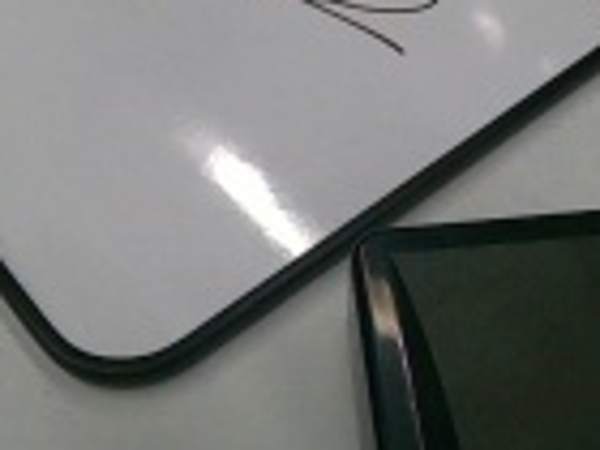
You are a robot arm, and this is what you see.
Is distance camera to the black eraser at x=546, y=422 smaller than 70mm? nope
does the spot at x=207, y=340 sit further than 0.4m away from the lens nope
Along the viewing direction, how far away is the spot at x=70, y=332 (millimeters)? 176
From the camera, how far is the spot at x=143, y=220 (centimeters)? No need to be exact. 19
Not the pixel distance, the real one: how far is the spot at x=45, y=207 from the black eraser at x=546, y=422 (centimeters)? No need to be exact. 11
